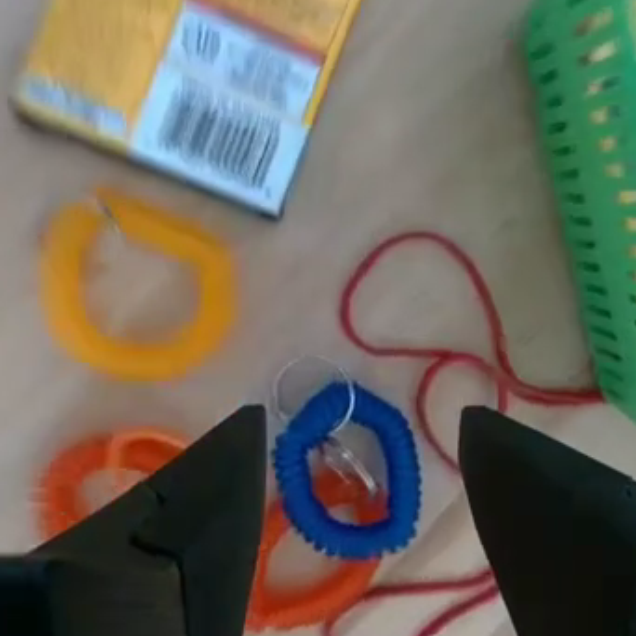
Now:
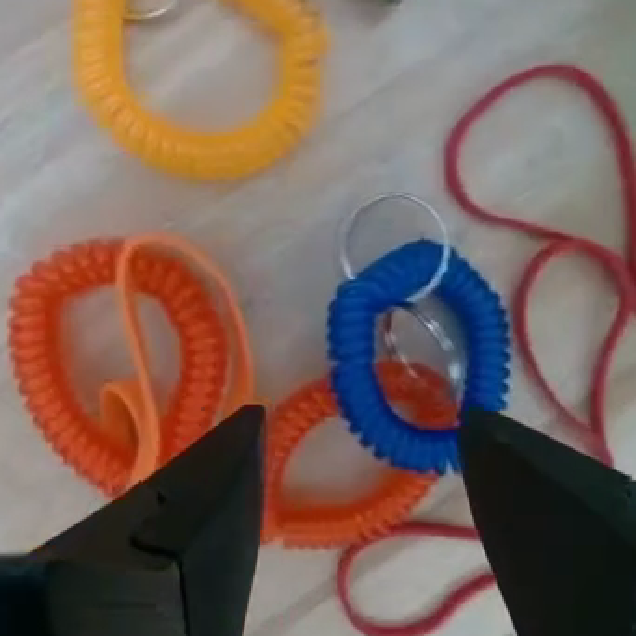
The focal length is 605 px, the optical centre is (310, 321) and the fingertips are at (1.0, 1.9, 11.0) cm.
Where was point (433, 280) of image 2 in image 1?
[349, 412]
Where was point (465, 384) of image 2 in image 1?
[388, 484]
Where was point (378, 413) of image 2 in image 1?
[323, 521]
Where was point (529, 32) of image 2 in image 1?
[385, 212]
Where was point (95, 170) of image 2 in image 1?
[78, 387]
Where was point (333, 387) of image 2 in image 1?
[285, 508]
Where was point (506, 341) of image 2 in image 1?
[413, 444]
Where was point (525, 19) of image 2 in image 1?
[380, 203]
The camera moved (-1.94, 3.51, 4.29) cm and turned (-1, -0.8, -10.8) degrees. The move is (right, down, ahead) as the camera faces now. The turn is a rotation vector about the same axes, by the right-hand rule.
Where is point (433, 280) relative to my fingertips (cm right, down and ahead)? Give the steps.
Match in image 1: (349, 412)
Lens distortion: small
With the camera's turn undone = (349, 412) rotated by (1, 0.8, 10.8) degrees = (341, 408)
Parallax in y = 408 - 280 = 128 px
Pixels from centre = 408 - 321 = 87 px
Depth = (focal length × move down - pixels from centre × move ahead) / parallax = (605 × 3.51 - 87 × 4.29) / 128 = (2123.55 - 373.23) / 128 = 1750.32 / 128 = 13.7 cm
Right of the camera = (x - centre x) × depth / focal length = (433 - 310) × 13.7 / 605 = 2.8 cm
Down from the camera = (y - centre y) × depth / focal length = (280 - 321) × 13.7 / 605 = -0.9 cm
Offset = (right, down, depth) - fingertips = (2.8, -0.9, 13.7) - (1.0, 1.9, 11.0) = (1.8, -2.8, 2.7) cm
Between the fingers? no
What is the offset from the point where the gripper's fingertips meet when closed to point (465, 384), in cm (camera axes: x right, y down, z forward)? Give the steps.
Match in image 1: (388, 484)
Lens distortion: small
With the camera's turn undone = (388, 484) rotated by (1, 0.8, 10.8) degrees = (365, 485)
Parallax in y = 485 - 384 = 101 px
Pixels from centre = 485 - 321 = 164 px
Depth = (focal length × move down - pixels from centre × move ahead) / parallax = (605 × 3.51 - 164 × 4.29) / 101 = (2123.55 - 703.56) / 101 = 1419.99 / 101 = 14.1 cm
Right of the camera = (x - centre x) × depth / focal length = (465 - 310) × 14.1 / 605 = 3.6 cm
Down from the camera = (y - centre y) × depth / focal length = (384 - 321) × 14.1 / 605 = 1.5 cm
Offset = (right, down, depth) - fingertips = (3.6, 1.5, 14.1) - (1.0, 1.9, 11.0) = (2.6, -0.4, 3.1) cm
Between the fingers? no
